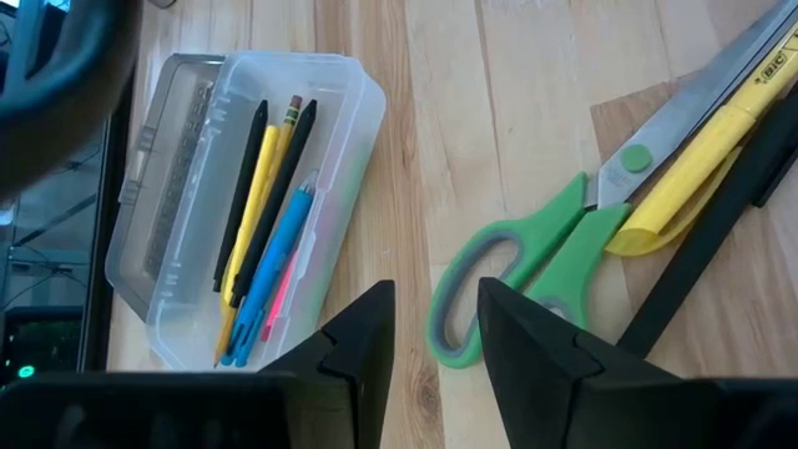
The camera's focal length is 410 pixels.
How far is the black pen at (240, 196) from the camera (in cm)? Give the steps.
Physical size ≈ 14.4 cm
Edges: (216, 291), (265, 100)
Size in pixels = √((265 − 216)² + (291 − 100)²) = 197 px
Depth = focal length × physical size / size in pixels = 410 × 14.4 / 197 = 30.0 cm
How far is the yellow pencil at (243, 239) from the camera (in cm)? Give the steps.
Physical size ≈ 16.1 cm
Edges: (214, 355), (273, 126)
Size in pixels = √((273 − 214)² + (355 − 126)²) = 236 px
Depth = focal length × physical size / size in pixels = 410 × 16.1 / 236 = 28.0 cm
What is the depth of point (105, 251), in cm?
44.1
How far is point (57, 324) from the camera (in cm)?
225.8
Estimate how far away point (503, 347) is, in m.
0.084
